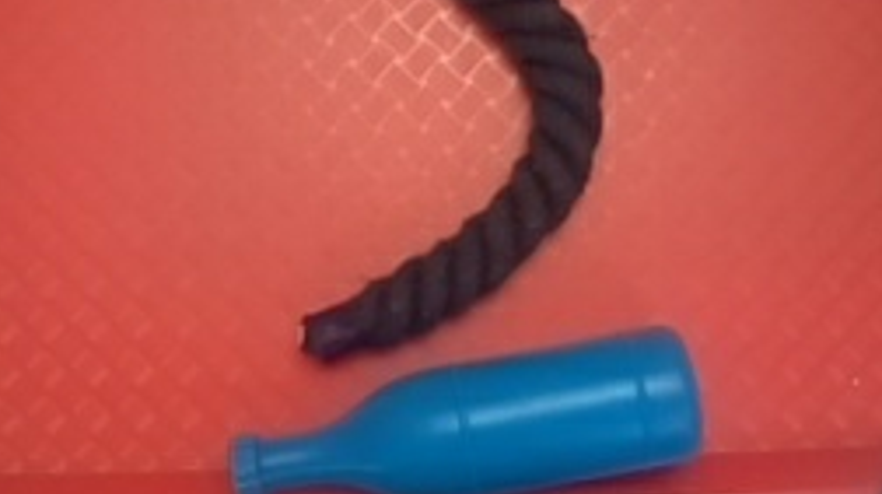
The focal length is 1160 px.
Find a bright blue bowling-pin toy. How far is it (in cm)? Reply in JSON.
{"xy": [488, 422], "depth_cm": 26.8}
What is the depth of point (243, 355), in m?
0.289
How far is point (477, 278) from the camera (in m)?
0.286
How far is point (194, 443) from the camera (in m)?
0.287
